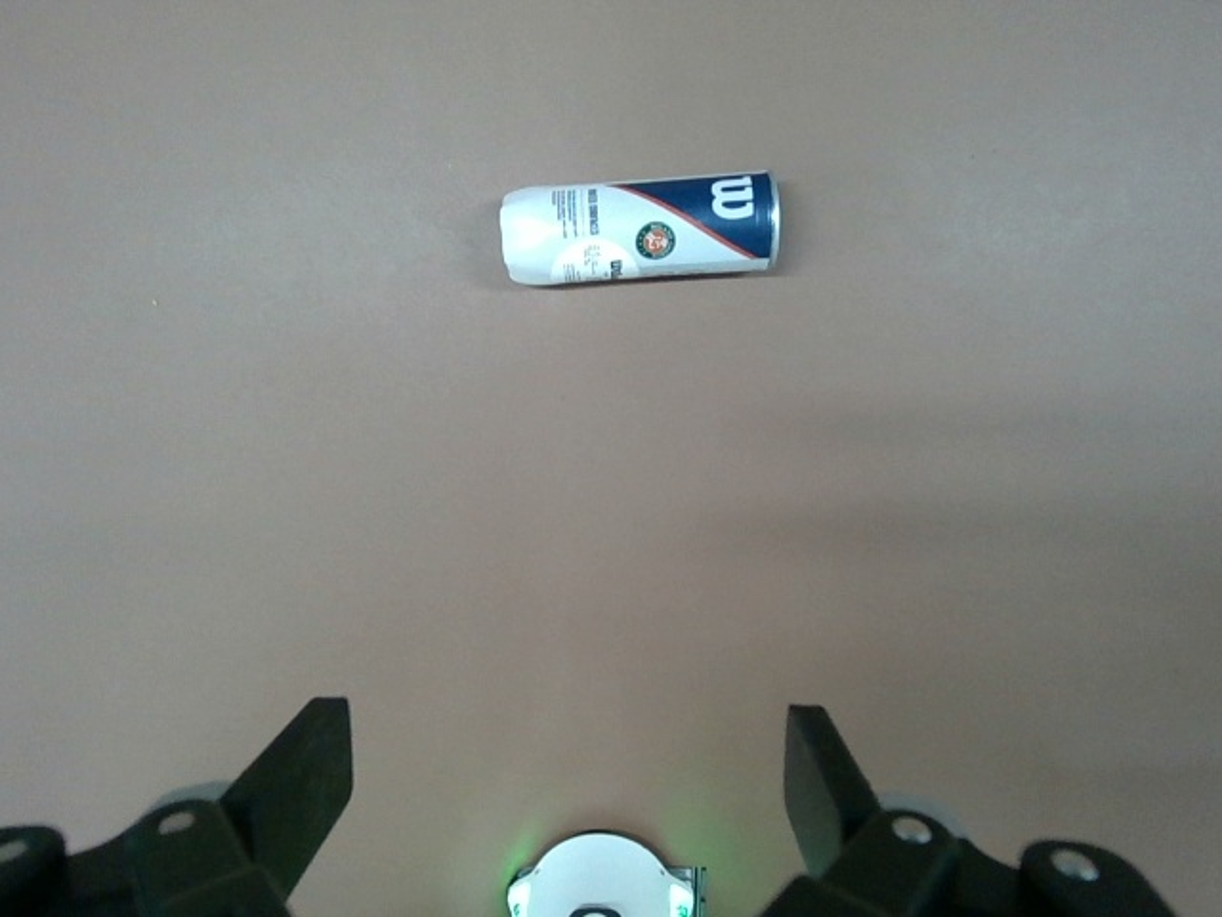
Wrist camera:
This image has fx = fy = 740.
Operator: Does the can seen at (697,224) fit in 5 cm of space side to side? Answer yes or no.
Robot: no
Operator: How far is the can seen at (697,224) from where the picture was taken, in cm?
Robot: approx. 55.5 cm
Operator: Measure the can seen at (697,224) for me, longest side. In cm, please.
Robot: approx. 20.9 cm
